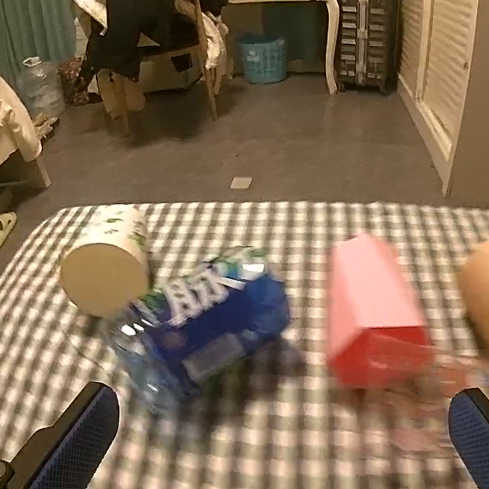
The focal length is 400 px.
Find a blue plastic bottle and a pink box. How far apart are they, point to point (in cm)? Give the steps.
Blue plastic bottle: at (208, 330), depth ≈ 22.2 cm
Pink box: at (372, 311), depth ≈ 22.6 cm
Difference in the image plane ≈ 9.5 cm
Depth difference = 22.6 − 22.2 = 0.4 cm
Distance = √(difference in the image plane² + depth difference²) = √(9.5² + 0.4²) = 9.5 cm
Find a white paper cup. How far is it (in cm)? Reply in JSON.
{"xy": [108, 266], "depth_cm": 27.3}
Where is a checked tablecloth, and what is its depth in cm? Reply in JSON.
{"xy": [285, 485], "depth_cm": 20.7}
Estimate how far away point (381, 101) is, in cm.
208.2
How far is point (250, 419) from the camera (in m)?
0.240
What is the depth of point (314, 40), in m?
2.248
